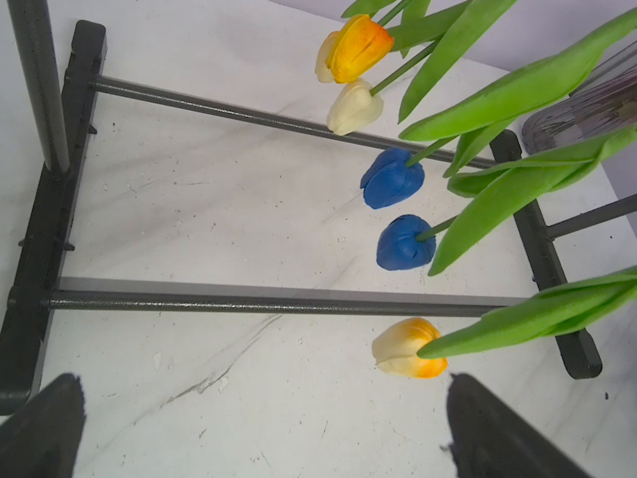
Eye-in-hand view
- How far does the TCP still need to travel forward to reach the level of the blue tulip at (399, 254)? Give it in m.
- roughly 0.142 m
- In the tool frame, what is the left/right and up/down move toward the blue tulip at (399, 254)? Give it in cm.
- right by 8.9 cm and down by 6.3 cm
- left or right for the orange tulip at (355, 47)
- right
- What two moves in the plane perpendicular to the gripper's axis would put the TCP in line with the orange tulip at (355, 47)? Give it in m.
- right by 0.057 m and up by 0.056 m
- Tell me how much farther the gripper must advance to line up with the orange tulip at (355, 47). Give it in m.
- roughly 0.190 m
